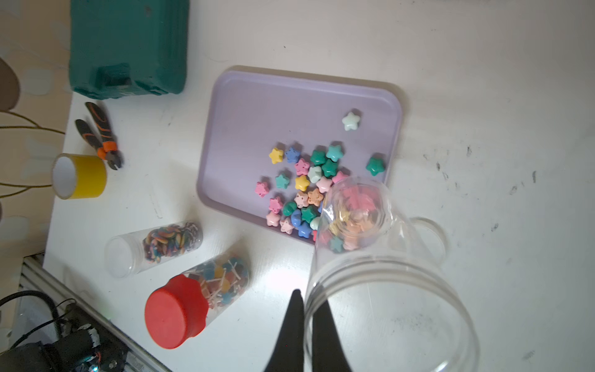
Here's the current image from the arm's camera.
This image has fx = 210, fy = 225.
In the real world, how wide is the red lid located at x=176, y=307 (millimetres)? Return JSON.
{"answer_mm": 78}

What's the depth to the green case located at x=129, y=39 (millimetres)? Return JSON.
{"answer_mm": 374}

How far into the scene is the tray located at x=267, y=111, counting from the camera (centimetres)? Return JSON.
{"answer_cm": 34.5}

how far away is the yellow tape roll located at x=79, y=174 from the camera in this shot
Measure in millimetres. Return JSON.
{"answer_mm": 438}

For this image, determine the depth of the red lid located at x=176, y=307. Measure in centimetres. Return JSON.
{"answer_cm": 23.9}

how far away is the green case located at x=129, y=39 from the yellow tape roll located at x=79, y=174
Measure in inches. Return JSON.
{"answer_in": 11.1}

